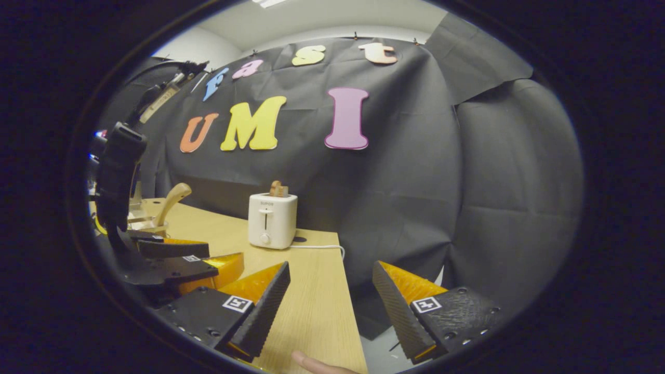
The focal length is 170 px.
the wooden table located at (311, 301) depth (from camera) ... 24.6 cm
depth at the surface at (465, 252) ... 43.2 cm
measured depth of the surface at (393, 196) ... 59.0 cm
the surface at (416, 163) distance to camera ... 55.6 cm
